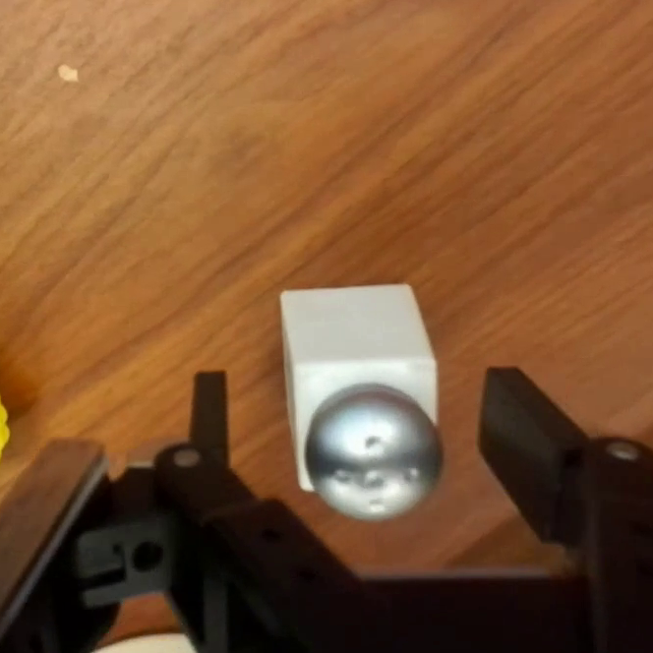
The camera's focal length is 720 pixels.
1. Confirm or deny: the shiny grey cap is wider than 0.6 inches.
Yes.
